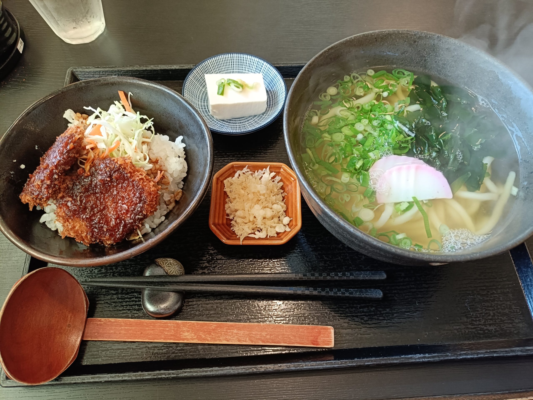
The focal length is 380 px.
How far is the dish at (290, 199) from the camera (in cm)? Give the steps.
Edge pixels: (210, 203), (300, 203)
Actual size ≈ 7.5 cm
Apparent size = 300 − 210 = 90 px
Depth = focal length × actual size ÷ apparent size = 380 × 7.5 ÷ 90 = 31.7 cm
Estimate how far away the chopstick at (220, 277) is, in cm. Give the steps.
Edge pixels: (89, 279), (387, 275)
Actual size ≈ 23.1 cm
Apparent size = √((387 − 89)² + (279 − 275)²) = 298 px
Depth = focal length × actual size ÷ apparent size = 380 × 23.1 ÷ 298 = 29.5 cm
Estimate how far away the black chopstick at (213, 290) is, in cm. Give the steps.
Edge pixels: (86, 285), (382, 294)
Actual size ≈ 22.7 cm
Apparent size = √((382 − 86)² + (294 − 285)²) = 296 px
Depth = focal length × actual size ÷ apparent size = 380 × 22.7 ÷ 296 = 29.1 cm
